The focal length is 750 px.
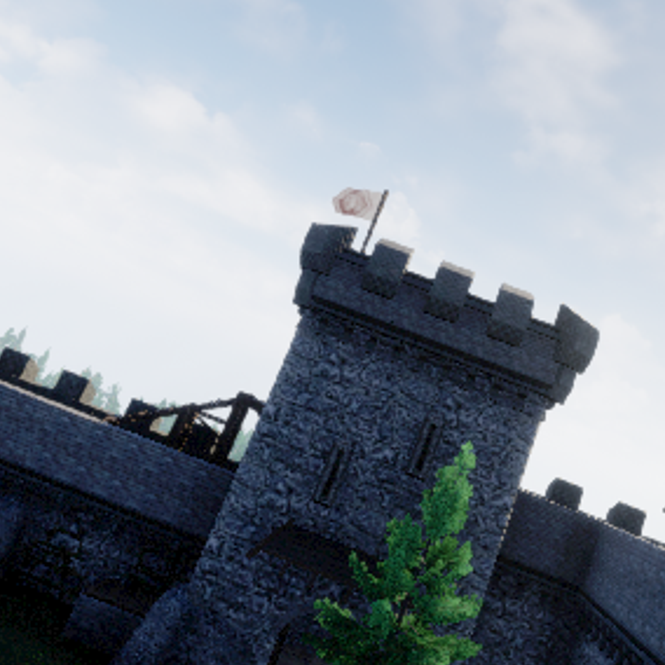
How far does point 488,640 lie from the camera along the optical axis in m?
30.0

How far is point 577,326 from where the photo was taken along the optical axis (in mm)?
27293

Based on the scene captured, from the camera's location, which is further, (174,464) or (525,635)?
(174,464)

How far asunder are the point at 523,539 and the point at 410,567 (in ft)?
36.2

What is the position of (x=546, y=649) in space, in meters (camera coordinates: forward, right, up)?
(29.72, 8.50, -12.16)

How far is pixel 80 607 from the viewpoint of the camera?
30039 mm

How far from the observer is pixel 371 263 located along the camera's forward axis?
1116 inches

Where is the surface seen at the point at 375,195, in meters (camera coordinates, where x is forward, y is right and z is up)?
(35.68, 2.28, 6.59)

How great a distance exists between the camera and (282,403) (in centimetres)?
2902

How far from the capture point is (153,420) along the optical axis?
3698cm

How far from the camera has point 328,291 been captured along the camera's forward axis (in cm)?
2889

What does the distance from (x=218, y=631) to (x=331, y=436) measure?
7388 millimetres

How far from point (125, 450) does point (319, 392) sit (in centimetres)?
886

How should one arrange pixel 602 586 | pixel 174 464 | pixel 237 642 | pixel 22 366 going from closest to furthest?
1. pixel 602 586
2. pixel 237 642
3. pixel 174 464
4. pixel 22 366

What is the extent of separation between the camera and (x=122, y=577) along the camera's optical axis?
32.4 m

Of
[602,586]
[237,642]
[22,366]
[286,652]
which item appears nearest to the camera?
[602,586]

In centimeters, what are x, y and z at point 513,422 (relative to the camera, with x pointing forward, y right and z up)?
(2803, 698, -338)

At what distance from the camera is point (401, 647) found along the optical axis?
62.9 ft

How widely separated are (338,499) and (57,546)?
12.0m

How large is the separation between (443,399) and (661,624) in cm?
1077

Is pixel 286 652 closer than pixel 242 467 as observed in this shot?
No

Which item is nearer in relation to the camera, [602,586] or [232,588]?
[602,586]

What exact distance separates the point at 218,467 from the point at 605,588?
1587cm
